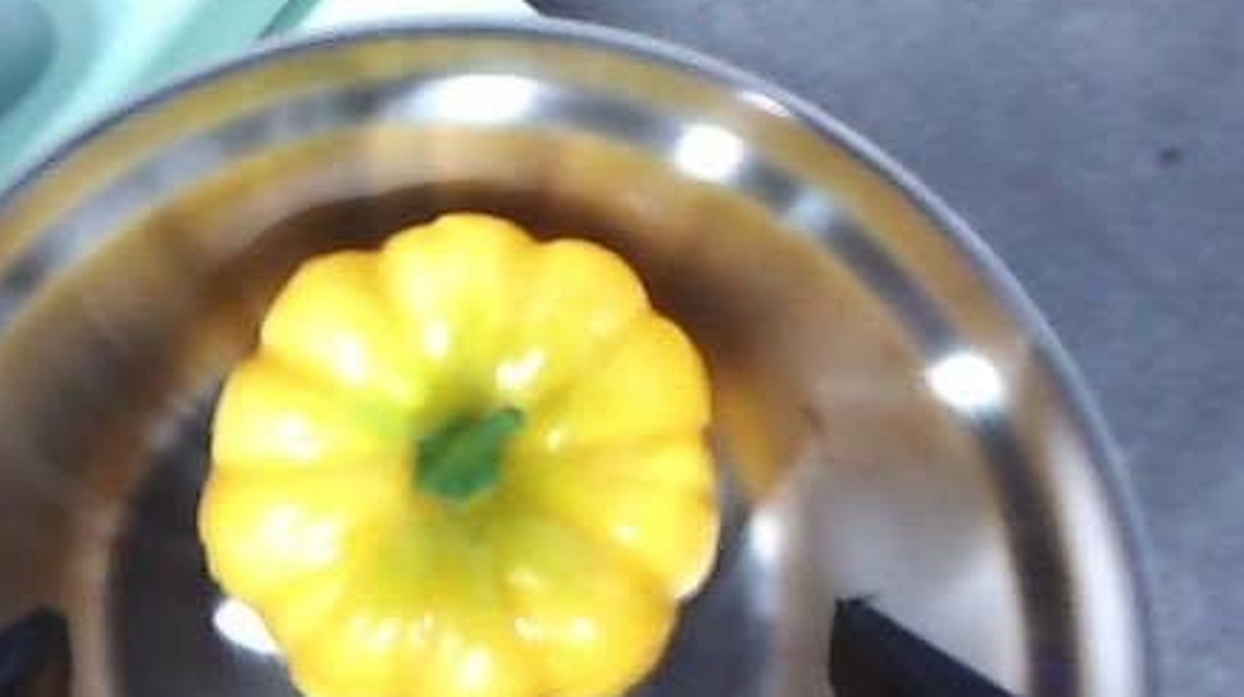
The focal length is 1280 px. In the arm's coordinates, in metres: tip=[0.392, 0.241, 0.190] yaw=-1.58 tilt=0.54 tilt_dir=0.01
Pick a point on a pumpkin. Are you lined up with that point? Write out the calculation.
Pumpkin: at (459, 476)
Where the gripper would land: (454, 620)
Gap right in the image ≈ 0.001 m
Gap up in the image ≈ 0.019 m
Image right, in the arm's axes = (cos(yaw), sin(yaw)) = (cos(-1.58), sin(-1.58)) = (-0.009, -1.000)
Image up, in the arm's axes = (-sin(yaw), cos(yaw)) = (1.000, -0.009)
Move = gap right × image right + gap up × image up = 0.001 × (-0.009, -1.000) + 0.019 × (1.000, -0.009) = (0.019, -0.001) m
Goal = tip + move = (0.392, 0.241) + (0.019, -0.001) = (0.411, 0.240) m
Length of the move = √(0.019² + (-0.001)²) = 0.019 m
Lined up (within 0.02 m)? 0.019 < 0.02, so yes
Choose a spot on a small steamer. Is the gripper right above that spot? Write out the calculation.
Small steamer: at (937, 402)
Where the gripper would land: (454, 620)
Gap right in the image ≈ 0.057 m
Gap up in the image ≈ 0.028 m
Image right, in the arm's axes = (cos(yaw), sin(yaw)) = (cos(-1.58), sin(-1.58)) = (-0.009, -1.000)
Image up, in the arm's axes = (-sin(yaw), cos(yaw)) = (1.000, -0.009)
Move = gap right × image right + gap up × image up = 0.057 × (-0.009, -1.000) + 0.028 × (1.000, -0.009) = (0.027, -0.057) m
Goal = tip + move = (0.392, 0.241) + (0.027, -0.057) = (0.419, 0.184) m
Length of the move = √(0.027² + (-0.057)²) = 0.063 m
Lined up (within 0.02 m)? 0.063 ≥ 0.02, so no
